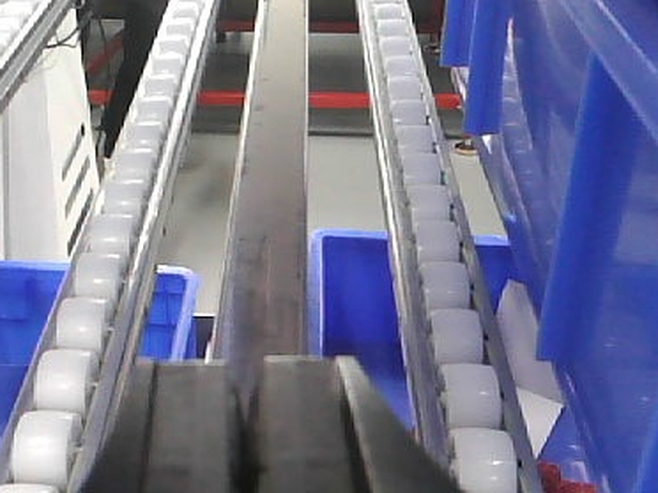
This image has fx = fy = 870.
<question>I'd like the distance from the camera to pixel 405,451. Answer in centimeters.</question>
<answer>Maybe 9.5cm.</answer>
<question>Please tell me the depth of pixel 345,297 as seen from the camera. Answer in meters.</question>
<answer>About 1.108m.</answer>
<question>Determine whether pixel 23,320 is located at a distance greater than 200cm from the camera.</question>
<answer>no</answer>
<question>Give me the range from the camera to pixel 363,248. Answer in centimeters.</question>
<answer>Roughly 108.8cm.</answer>
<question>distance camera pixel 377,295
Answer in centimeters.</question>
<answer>Roughly 110.7cm.</answer>
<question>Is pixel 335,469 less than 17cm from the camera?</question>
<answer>yes</answer>
